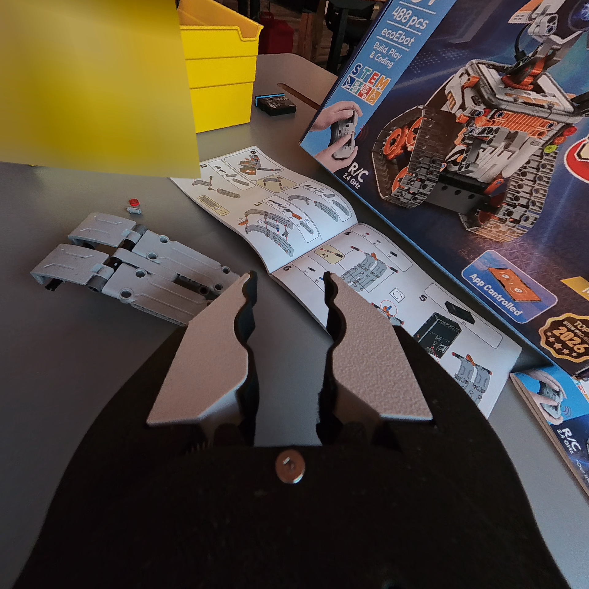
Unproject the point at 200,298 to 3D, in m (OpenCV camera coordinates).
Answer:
(-0.066, 0.003, 0.174)

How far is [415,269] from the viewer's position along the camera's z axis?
0.235m

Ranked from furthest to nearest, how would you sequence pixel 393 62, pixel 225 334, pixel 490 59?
pixel 393 62
pixel 490 59
pixel 225 334

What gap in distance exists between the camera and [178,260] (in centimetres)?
17.6

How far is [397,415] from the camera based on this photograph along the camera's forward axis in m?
0.063

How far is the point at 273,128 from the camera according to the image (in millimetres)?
365

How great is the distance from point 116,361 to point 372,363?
0.525 ft

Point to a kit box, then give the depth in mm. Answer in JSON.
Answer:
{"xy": [462, 143], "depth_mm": 191}

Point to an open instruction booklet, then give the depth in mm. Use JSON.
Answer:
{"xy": [286, 223], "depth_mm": 227}

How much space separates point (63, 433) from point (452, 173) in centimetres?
30.8

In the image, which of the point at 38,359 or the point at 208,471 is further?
the point at 38,359

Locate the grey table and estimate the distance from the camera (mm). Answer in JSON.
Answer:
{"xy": [63, 366], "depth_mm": 151}

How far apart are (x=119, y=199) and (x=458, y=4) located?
1.080 ft

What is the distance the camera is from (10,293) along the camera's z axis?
17.2 cm

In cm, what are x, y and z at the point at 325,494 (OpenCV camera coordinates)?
(0.6, 3.7, 4.6)

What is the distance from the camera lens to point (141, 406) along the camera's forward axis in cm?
6.6

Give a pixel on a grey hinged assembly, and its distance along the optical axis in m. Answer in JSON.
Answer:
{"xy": [137, 264], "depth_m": 0.161}

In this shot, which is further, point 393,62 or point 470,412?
point 393,62

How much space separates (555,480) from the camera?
153 millimetres

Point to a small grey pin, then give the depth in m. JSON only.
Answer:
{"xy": [134, 209], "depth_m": 0.226}

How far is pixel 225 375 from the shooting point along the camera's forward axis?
74mm

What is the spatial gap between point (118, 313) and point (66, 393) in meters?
0.054
